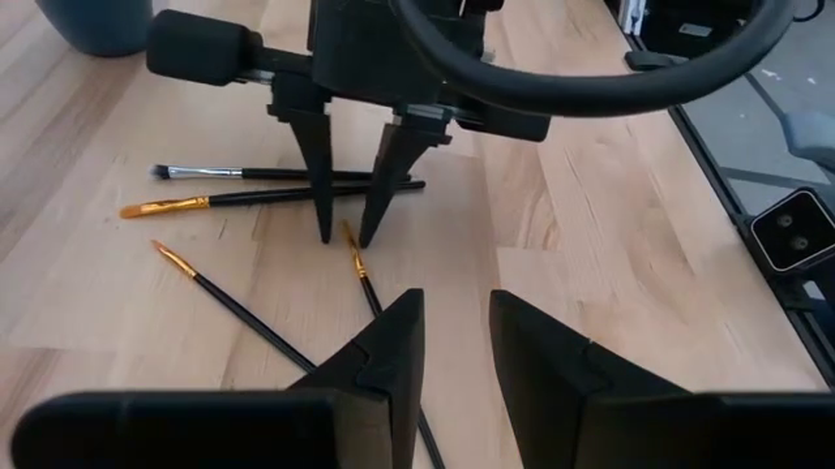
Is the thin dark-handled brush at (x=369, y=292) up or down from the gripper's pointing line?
down
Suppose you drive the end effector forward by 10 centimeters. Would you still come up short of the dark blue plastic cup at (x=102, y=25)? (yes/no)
yes
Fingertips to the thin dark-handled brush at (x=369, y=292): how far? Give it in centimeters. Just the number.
12.2
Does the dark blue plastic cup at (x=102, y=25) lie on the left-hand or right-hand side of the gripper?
left
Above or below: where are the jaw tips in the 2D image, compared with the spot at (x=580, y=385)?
above
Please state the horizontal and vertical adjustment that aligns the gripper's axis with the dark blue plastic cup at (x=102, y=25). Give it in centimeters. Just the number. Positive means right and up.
-22.4, 9.4
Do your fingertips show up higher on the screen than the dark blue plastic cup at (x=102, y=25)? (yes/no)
no
